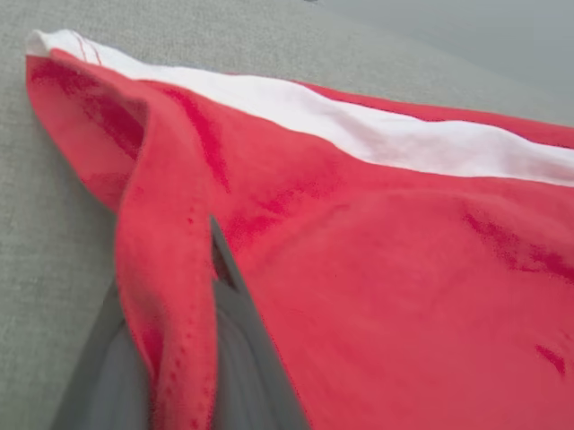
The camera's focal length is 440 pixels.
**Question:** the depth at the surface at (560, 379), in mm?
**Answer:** 181 mm

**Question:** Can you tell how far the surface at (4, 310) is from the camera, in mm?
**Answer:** 107 mm

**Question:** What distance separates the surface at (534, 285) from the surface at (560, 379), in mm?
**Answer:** 38 mm

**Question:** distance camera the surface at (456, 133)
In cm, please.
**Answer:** 24.0 cm

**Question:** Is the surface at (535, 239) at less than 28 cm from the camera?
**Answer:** Yep

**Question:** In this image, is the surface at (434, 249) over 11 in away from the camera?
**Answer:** Nope

